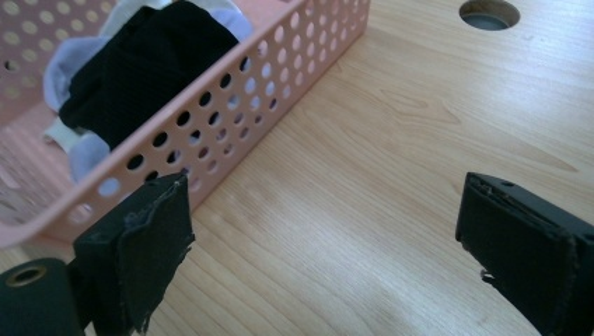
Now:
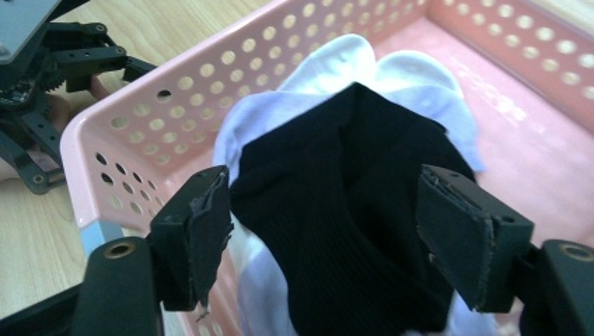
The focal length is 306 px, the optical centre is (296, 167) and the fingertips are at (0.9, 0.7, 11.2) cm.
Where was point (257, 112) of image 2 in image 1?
[80, 53]
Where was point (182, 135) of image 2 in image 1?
[9, 78]
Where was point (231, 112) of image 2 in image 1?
[56, 54]
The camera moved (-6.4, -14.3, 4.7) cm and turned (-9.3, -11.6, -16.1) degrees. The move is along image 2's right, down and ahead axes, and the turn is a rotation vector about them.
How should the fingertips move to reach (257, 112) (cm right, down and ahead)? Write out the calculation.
Match in image 1: (80, 53)
Lens distortion: small
Corrected for the turn = (80, 53) rotated by (9.3, 11.6, 16.1) degrees = (192, -39)
Disparity in y = -39 - 112 = -151 px
Pixels from centre = -39 - 167 = -206 px
Depth = (focal length × move down - pixels from centre × move ahead) / disparity = (306 × (-14.3) - (-206) × 4.7) / (-151) = (-4375.8 - (-968.2)) / (-151) = -3407.6 / (-151) = 22.6 cm
Right of the camera = (x - centre x) × depth / focal length = (257 - 296) × 22.6 / 306 = -2.9 cm
Down from the camera = (y - centre y) × depth / focal length = (112 - 167) × 22.6 / 306 = -4.1 cm
From the fingertips = (right, down, depth) - fingertips = (-2.9, -4.1, 22.6) - (0.9, 0.7, 11.2) = (-3.8, -4.8, 11.4) cm
Between the fingers? no
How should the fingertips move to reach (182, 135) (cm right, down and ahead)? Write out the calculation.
Match in image 1: (9, 78)
Lens distortion: small
Corrected for the turn = (9, 78) rotated by (9.3, 11.6, 16.1) degrees = (129, -26)
Disparity in y = -26 - 135 = -161 px
Pixels from centre = -26 - 167 = -193 px
Depth = (focal length × move down - pixels from centre × move ahead) / disparity = (306 × (-14.3) - (-193) × 4.7) / (-161) = (-4375.8 - (-907.1)) / (-161) = -3468.7 / (-161) = 21.5 cm
Right of the camera = (x - centre x) × depth / focal length = (182 - 296) × 21.5 / 306 = -8.0 cm
Down from the camera = (y - centre y) × depth / focal length = (135 - 167) × 21.5 / 306 = -2.2 cm
From the fingertips = (right, down, depth) - fingertips = (-8.0, -2.2, 21.5) - (0.9, 0.7, 11.2) = (-8.9, -2.9, 10.3) cm
Between the fingers? no
